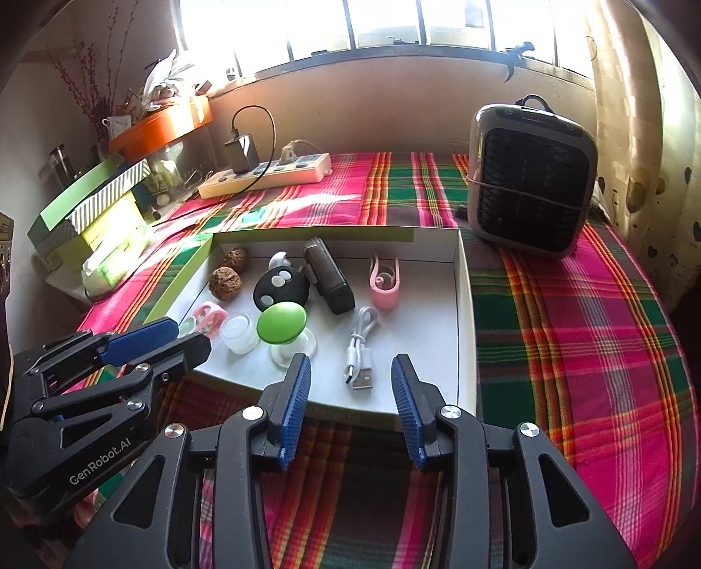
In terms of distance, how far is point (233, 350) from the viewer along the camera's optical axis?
0.605 feet

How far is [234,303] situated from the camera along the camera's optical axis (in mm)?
223

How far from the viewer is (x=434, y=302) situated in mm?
193

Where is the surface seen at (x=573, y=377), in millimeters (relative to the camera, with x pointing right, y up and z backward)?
(153, -57, -129)

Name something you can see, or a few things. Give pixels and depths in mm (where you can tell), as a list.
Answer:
- pink clip (385, 280): 199 mm
- white USB cable (361, 350)
- grey fan heater (530, 180): 165 mm

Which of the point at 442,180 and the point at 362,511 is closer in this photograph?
the point at 362,511

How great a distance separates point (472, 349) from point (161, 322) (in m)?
0.183

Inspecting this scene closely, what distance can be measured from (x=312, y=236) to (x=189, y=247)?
200mm

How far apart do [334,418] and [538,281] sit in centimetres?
19.7

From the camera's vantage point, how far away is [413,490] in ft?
0.363

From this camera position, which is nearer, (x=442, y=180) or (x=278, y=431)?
(x=278, y=431)

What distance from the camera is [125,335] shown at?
0.384 ft

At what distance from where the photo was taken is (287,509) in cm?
11.0

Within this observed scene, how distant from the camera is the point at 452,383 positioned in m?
0.148

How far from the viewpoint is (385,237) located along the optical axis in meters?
0.216

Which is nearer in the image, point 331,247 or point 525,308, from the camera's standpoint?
point 525,308

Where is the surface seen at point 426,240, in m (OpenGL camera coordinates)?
(0.063, 0.043, -0.208)

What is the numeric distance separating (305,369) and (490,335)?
5.13 inches
